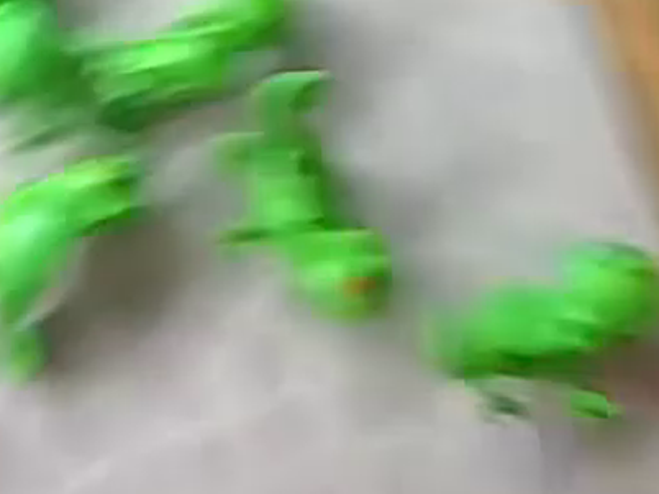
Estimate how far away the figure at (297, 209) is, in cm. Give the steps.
Edge pixels: (271, 74), (361, 318)
Real size ≈ 10.5 cm
Size in the image = sqrt((361 - 271)^2 + (318 - 74)^2) = 260 px
Focal length ≈ 1240 px
Depth = focal length * real size / size in the image = 1240 * 10.5 / 260 = 50.1 cm
